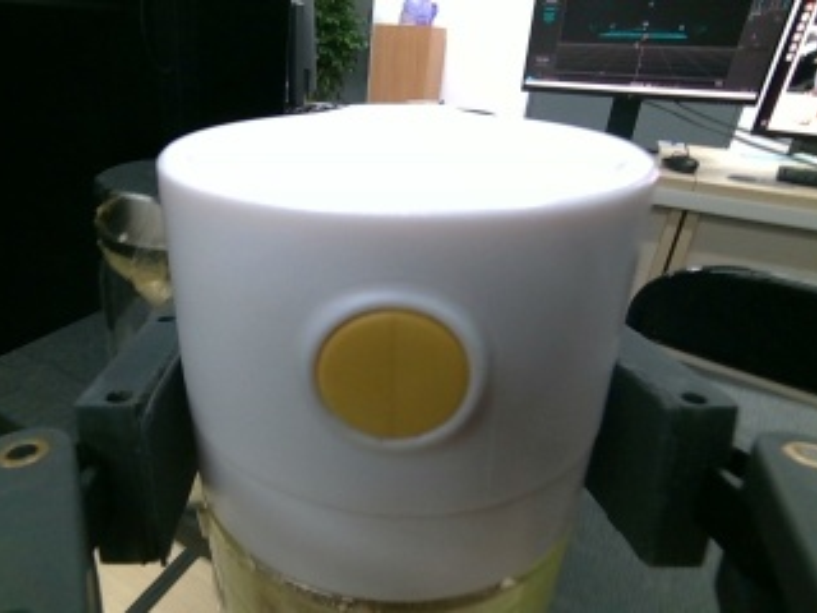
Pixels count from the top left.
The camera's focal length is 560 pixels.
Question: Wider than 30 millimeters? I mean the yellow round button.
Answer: nope

